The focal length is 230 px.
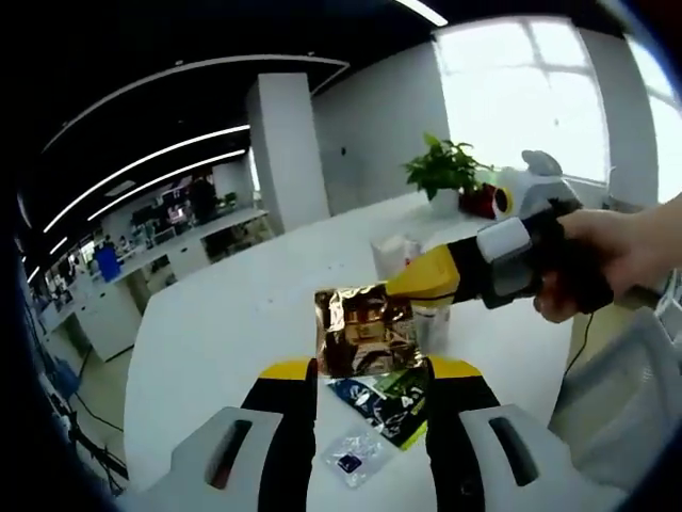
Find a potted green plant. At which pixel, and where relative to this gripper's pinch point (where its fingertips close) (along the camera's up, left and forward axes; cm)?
(448, 165), offset (47.4, -37.4, 75.0)

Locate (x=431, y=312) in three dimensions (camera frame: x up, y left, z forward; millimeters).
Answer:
(-63, -87, 276)

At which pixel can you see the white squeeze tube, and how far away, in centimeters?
[398,251], 28.3 centimeters

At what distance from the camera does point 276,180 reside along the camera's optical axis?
8.011ft

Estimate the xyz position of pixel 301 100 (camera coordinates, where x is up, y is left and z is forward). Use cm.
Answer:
(205.5, 78.9, 224.6)

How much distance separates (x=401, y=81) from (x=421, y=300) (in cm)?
290.3

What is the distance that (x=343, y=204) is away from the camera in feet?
11.448

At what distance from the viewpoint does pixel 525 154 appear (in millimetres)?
145

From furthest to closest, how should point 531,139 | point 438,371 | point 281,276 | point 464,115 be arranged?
point 464,115
point 531,139
point 281,276
point 438,371

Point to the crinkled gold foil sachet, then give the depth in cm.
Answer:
(363, 331), 13.6 cm

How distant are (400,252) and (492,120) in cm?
224.9

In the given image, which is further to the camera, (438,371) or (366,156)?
(366,156)

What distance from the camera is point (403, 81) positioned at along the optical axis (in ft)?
6.564

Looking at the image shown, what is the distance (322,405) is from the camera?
25.9 centimetres

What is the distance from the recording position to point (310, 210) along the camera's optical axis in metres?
2.882

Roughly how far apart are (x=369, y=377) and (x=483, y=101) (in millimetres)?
2461

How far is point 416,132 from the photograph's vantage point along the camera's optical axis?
2.227m

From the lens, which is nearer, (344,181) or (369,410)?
(369,410)

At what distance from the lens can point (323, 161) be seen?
339.1 centimetres

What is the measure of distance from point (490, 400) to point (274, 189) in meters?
2.809
